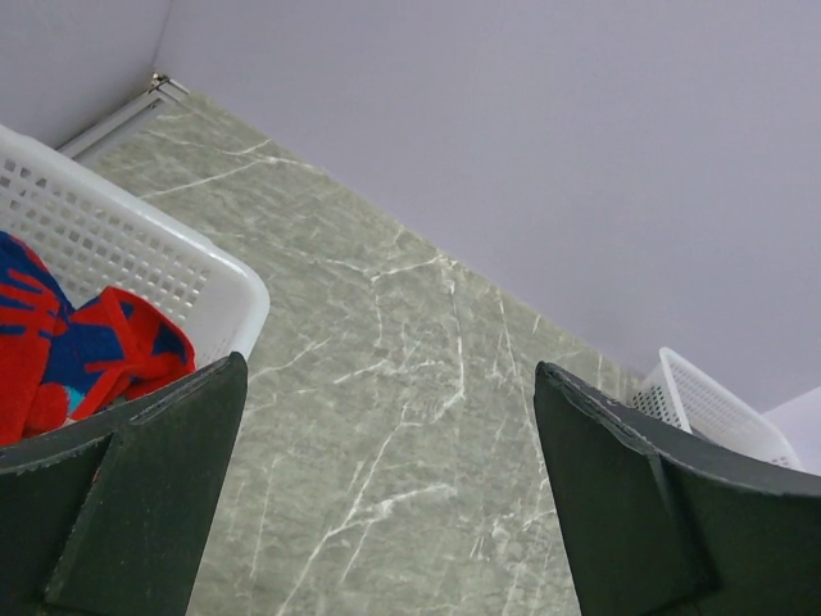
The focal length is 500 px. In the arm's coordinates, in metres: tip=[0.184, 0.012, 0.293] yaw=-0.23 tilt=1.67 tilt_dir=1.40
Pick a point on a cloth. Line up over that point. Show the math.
Cloth: pixel (69, 359)
Going straight down, the gripper lands at: (139, 606)
Gap right in the image: about -0.101 m
Gap up in the image: about 0.108 m
Image right, in the arm's axes = (cos(yaw), sin(yaw)) = (cos(-0.23), sin(-0.23)) = (0.974, -0.228)
Image up, in the arm's axes = (-sin(yaw), cos(yaw)) = (0.228, 0.974)
Move = gap right * image right + gap up * image up = -0.101 * (0.974, -0.228) + 0.108 * (0.228, 0.974) = (-0.074, 0.128) m
Goal = tip + move = (0.184, 0.012) + (-0.074, 0.128) = (0.110, 0.140) m
Distance to move = sqrt((-0.074)^2 + 0.128^2) = 0.148 m
Lined up already (within 0.02 m)? 0.148 >= 0.02, so no
